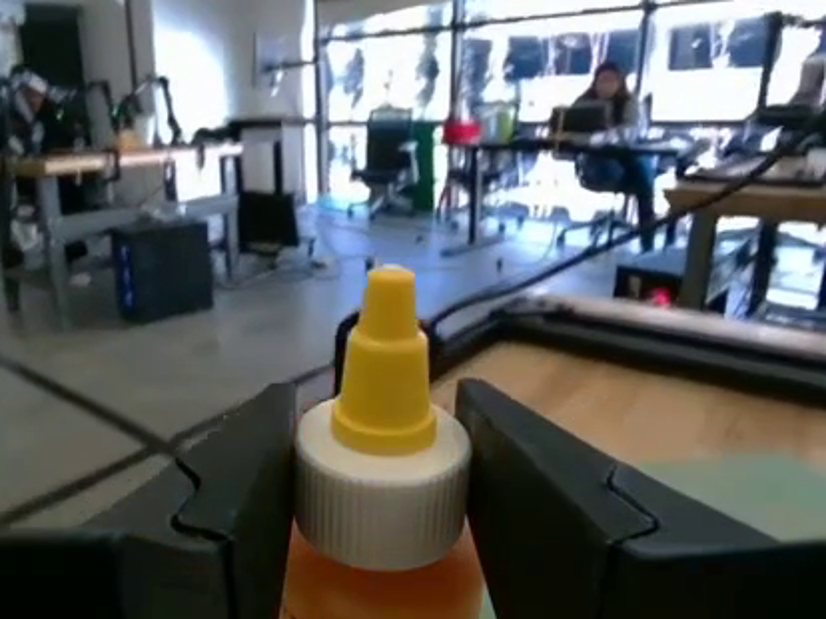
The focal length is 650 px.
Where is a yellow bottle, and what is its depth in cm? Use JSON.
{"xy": [384, 582], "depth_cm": 8.8}
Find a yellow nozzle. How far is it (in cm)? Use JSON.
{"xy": [384, 416], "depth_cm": 8.9}
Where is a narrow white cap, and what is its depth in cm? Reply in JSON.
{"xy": [380, 502], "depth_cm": 8.4}
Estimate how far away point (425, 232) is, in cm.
475.0
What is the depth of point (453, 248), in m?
4.254
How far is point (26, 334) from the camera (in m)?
3.115
